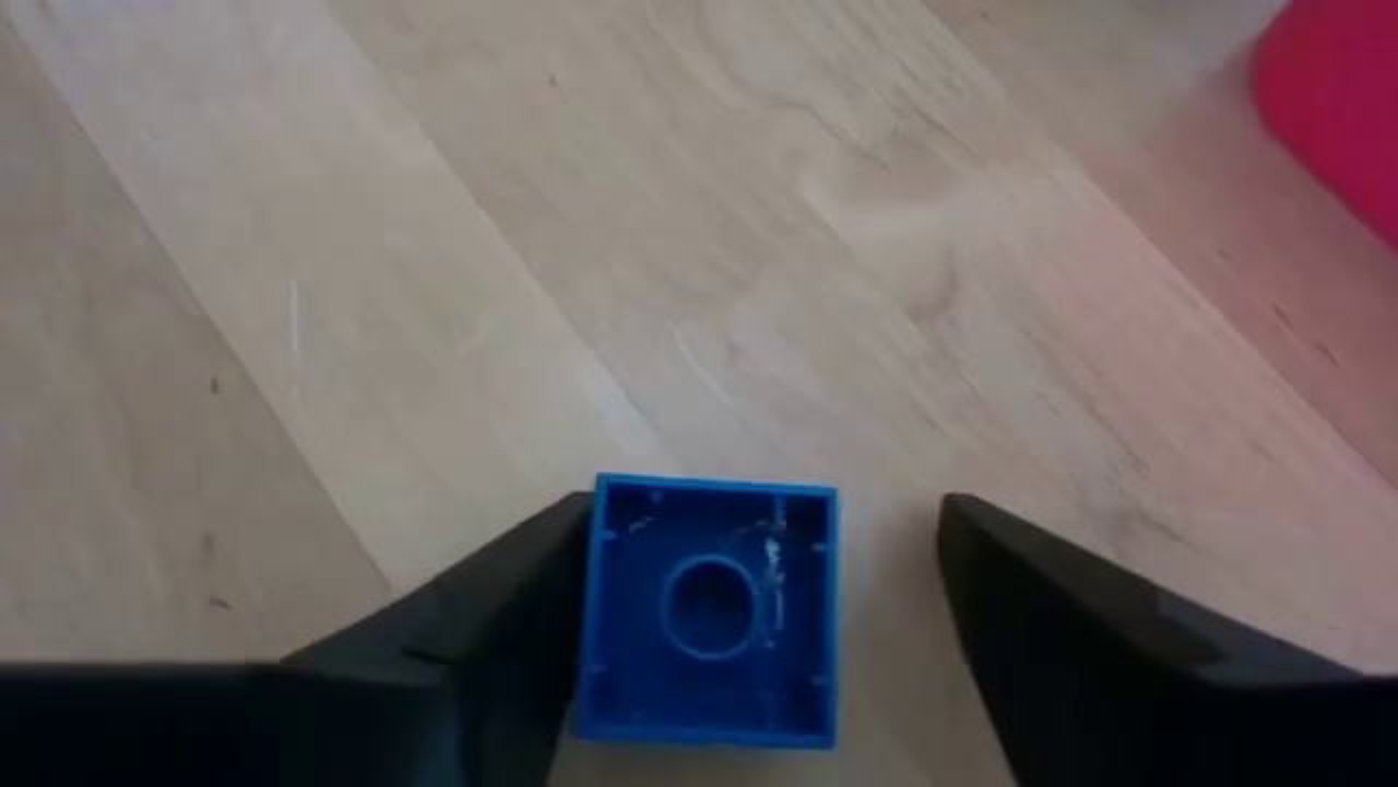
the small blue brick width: 1.2 inches
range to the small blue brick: 3.6 inches
